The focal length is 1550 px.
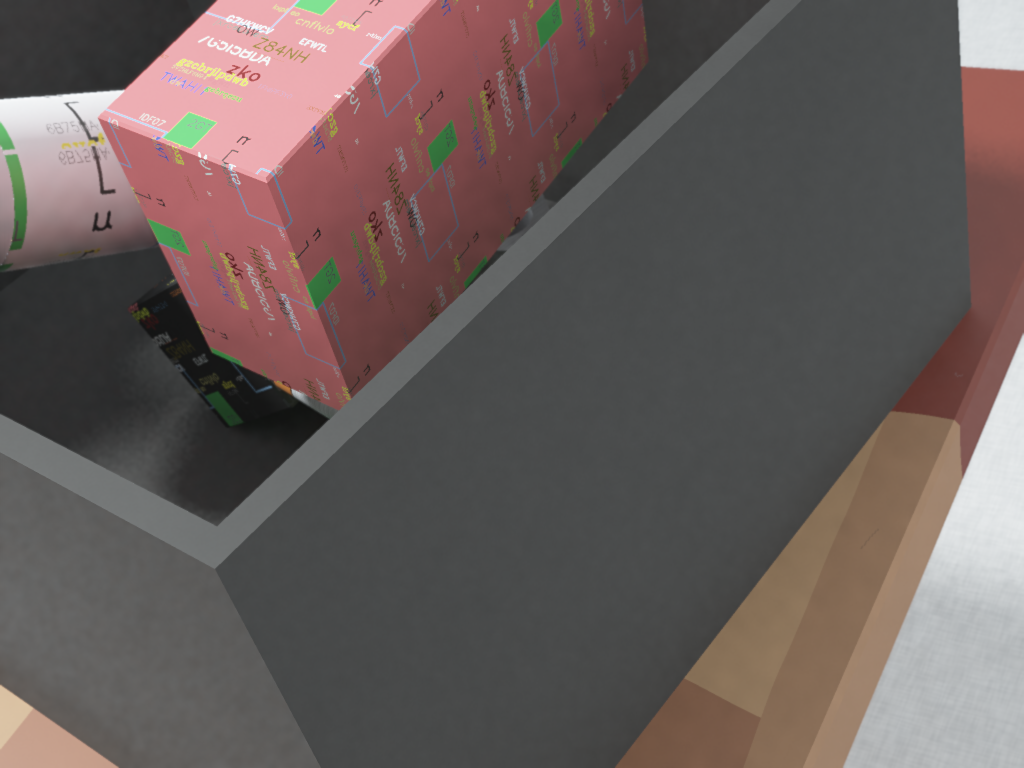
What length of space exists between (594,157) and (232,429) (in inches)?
7.03

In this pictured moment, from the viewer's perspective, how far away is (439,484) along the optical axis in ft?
1.12

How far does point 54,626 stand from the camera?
414 millimetres

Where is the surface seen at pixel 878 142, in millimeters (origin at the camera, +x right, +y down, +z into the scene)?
(109, -72, 459)

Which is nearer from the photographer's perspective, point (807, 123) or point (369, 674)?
point (369, 674)

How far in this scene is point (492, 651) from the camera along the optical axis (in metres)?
0.38

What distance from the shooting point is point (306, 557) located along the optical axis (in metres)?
0.32

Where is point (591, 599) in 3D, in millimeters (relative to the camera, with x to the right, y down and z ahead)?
(21, 57, 407)

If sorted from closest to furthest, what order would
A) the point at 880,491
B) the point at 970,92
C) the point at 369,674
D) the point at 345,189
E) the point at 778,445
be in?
the point at 369,674 → the point at 345,189 → the point at 778,445 → the point at 880,491 → the point at 970,92

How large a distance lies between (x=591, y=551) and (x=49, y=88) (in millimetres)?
408

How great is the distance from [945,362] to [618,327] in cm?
19.9

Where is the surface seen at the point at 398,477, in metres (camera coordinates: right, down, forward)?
(-0.024, 0.020, 0.331)

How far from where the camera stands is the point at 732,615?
0.47 meters

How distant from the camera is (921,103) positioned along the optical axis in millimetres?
474

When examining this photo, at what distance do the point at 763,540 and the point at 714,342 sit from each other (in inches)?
3.40

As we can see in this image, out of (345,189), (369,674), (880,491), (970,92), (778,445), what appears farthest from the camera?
(970,92)

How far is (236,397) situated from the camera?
22.29 inches

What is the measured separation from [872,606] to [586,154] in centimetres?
23.6

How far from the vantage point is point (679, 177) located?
0.38 meters

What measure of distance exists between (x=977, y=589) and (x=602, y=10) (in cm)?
88.8

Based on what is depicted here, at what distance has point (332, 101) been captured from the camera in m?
0.38

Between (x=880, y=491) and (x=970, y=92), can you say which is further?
(x=970, y=92)

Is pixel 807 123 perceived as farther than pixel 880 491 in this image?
No
